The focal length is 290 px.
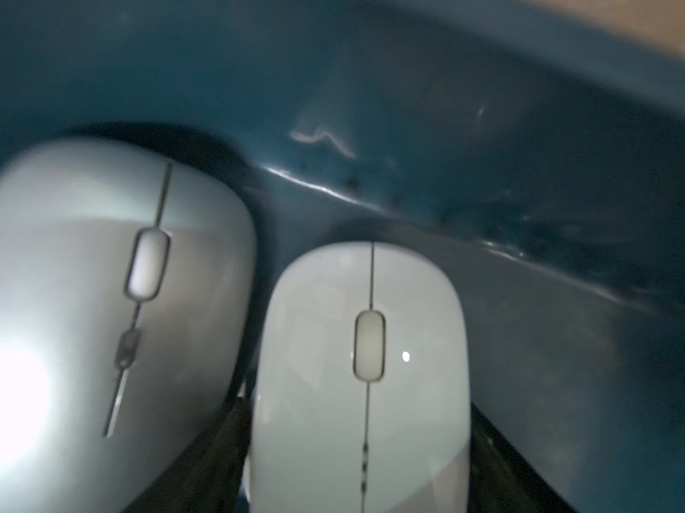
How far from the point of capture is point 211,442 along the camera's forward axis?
2.95 inches

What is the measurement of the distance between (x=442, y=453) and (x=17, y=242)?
111 mm

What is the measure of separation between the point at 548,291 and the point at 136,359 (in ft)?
0.41

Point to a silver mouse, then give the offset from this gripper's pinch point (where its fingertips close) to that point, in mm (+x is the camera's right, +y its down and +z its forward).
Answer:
(92, 311), offset (-65, -37, -23)

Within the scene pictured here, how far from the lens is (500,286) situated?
9.5 centimetres

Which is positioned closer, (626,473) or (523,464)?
(523,464)

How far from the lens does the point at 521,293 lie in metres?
0.10

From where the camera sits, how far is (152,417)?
0.249ft

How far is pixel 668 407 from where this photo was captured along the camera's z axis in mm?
96

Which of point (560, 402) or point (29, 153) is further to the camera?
point (560, 402)

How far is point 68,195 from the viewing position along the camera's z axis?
0.07 m

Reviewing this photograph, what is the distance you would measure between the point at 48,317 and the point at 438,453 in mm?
98

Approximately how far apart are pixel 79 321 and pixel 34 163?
3.8 cm

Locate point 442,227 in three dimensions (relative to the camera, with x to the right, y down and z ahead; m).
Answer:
(0.033, -0.009, 0.093)

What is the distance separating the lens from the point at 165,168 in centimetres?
8.2

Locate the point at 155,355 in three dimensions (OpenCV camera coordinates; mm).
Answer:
(-48, 24, 76)

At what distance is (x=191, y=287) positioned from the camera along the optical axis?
0.08 metres

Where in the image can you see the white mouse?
(362,376)

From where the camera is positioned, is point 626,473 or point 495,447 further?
point 626,473
